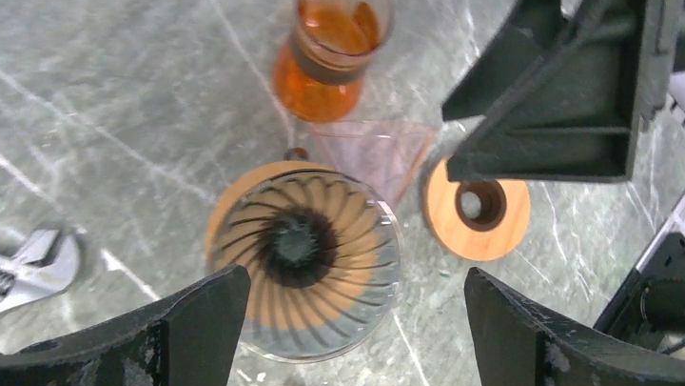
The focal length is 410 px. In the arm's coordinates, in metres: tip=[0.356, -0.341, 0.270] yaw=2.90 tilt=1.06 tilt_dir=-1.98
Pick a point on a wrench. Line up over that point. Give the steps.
Wrench: pixel (15, 280)
Going straight down, the gripper lands at: (302, 279)
Error right in the image ≈ -0.210 m
Error up in the image ≈ -0.004 m
Image right, in the arm's axes = (cos(yaw), sin(yaw)) = (cos(2.90), sin(2.90)) = (-0.971, 0.239)
Image up, in the arm's axes = (-sin(yaw), cos(yaw)) = (-0.239, -0.971)
Move = error right · image right + error up · image up = -0.210 · (-0.971, 0.239) + (-0.004) · (-0.239, -0.971) = (0.205, -0.046) m
New position = tip + move = (0.356, -0.341) + (0.205, -0.046) = (0.561, -0.387) m
Length of the move = √(0.205² + (-0.046)²) = 0.210 m
Lined up before the move (within 0.02 m)? 0.210 ≥ 0.02, so no
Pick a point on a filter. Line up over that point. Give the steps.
Filter: pixel (306, 230)
Going straight down, the gripper lands at: (302, 279)
Error right in the image ≈ 0.003 m
Error up in the image ≈ 0.035 m
Image right, in the arm's axes = (cos(yaw), sin(yaw)) = (cos(2.90), sin(2.90)) = (-0.971, 0.239)
Image up, in the arm's axes = (-sin(yaw), cos(yaw)) = (-0.239, -0.971)
Move = error right · image right + error up · image up = 0.003 · (-0.971, 0.239) + 0.035 · (-0.239, -0.971) = (-0.011, -0.033) m
New position = tip + move = (0.356, -0.341) + (-0.011, -0.033) = (0.345, -0.374) m
Length of the move = √((-0.011)² + (-0.033)²) = 0.035 m
Lined up before the move (within 0.02 m)? 0.035 ≥ 0.02, so no
